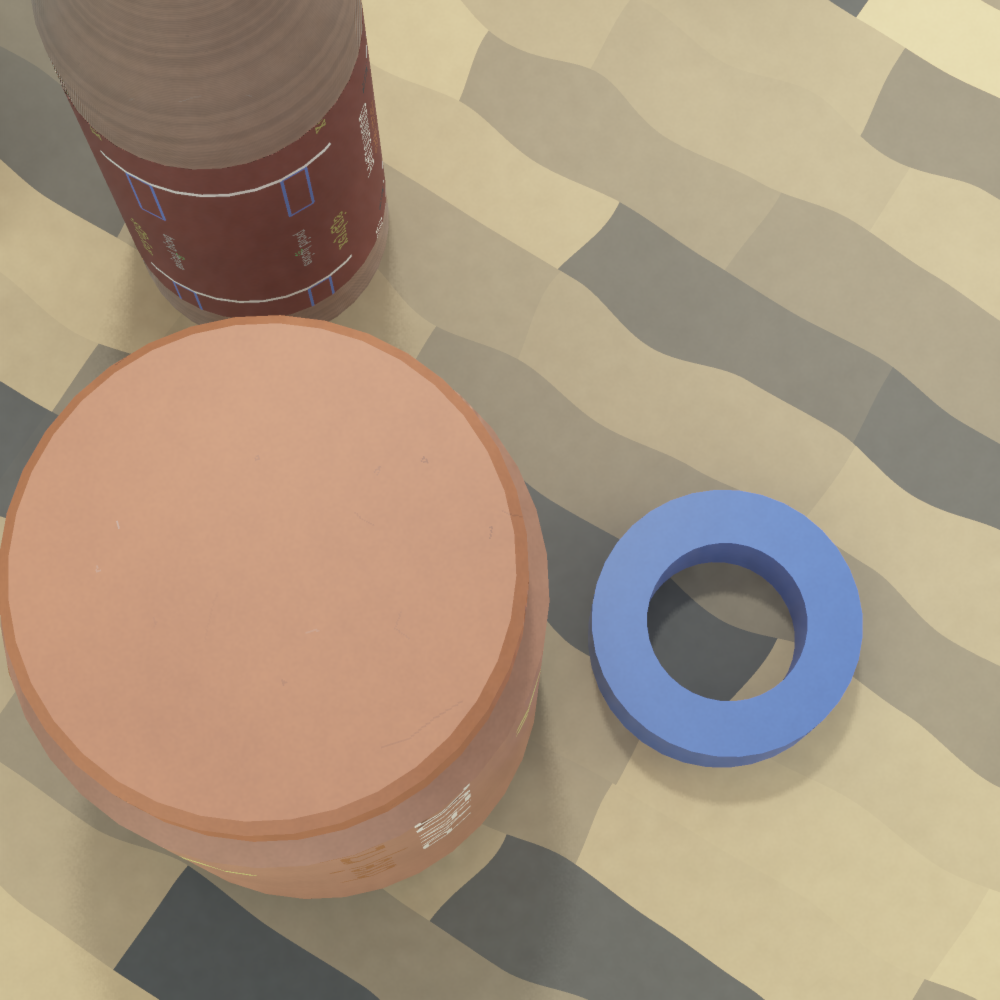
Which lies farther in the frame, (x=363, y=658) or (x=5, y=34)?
(x=5, y=34)

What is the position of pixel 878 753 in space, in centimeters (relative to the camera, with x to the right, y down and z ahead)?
(7.8, 5.2, 44.8)

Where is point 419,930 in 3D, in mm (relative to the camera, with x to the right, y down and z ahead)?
(-16, 87, 440)

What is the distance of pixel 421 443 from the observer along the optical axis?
0.342m

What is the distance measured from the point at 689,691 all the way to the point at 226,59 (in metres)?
0.159

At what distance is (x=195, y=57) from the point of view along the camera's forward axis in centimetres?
34.6

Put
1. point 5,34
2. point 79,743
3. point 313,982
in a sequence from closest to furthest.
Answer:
1. point 79,743
2. point 313,982
3. point 5,34

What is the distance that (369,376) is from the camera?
0.345m

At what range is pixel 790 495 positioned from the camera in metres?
0.461

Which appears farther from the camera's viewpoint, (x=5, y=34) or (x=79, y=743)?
(x=5, y=34)

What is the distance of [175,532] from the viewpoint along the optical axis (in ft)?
1.111

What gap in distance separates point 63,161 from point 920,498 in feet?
0.652

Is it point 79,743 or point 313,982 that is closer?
point 79,743

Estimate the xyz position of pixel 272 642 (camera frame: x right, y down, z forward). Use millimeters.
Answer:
(-35, 22, 335)

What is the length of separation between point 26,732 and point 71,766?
4.11 inches

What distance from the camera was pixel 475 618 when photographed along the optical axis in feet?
1.102

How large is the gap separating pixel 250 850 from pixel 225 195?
0.383 feet

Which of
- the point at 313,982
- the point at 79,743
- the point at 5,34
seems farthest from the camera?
the point at 5,34

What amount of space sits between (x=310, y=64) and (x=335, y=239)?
74 millimetres

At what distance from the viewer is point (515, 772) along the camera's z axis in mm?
440

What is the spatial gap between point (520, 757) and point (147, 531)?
0.117 metres

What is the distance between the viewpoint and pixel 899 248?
473mm

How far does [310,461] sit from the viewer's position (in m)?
0.341
